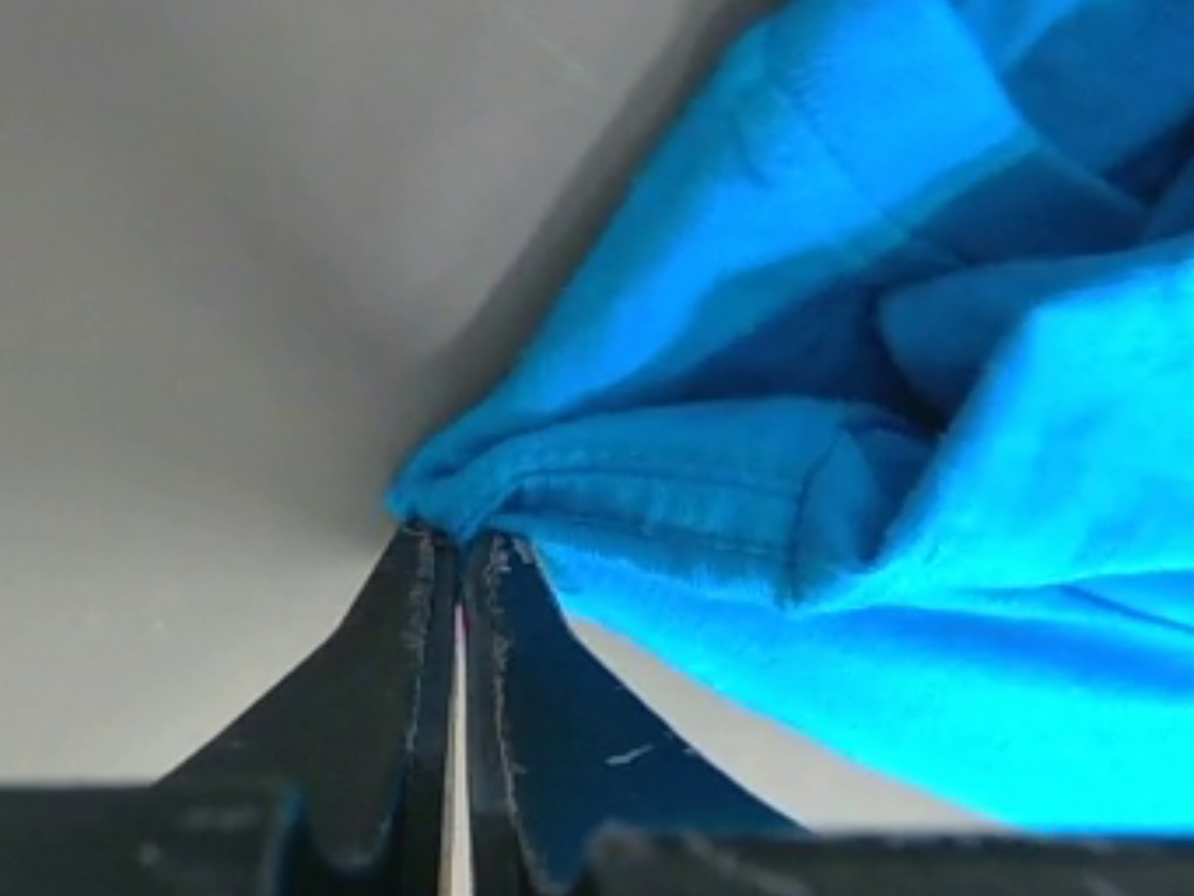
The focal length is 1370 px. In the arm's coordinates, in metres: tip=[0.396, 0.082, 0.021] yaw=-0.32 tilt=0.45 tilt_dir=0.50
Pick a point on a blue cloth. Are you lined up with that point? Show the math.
Blue cloth: at (1136, 344)
Spot straight below the gripper: (443, 522)
Gap right in the image ~ 0.067 m
Gap up in the image ~ 0.023 m
Image right, in the arm's axes = (cos(yaw), sin(yaw)) = (cos(-0.32), sin(-0.32)) = (0.949, -0.315)
Image up, in the arm's axes = (-sin(yaw), cos(yaw)) = (0.315, 0.949)
Move = gap right * image right + gap up * image up = 0.067 * (0.949, -0.315) + 0.023 * (0.315, 0.949) = (0.071, 0.001) m
Goal = tip + move = (0.396, 0.082) + (0.071, 0.001) = (0.467, 0.083) m
Distance to move = sqrt(0.071**2 + 0.001**2) = 0.071 m
Lined up (within 0.02 m)? 0.071 >= 0.02, so no
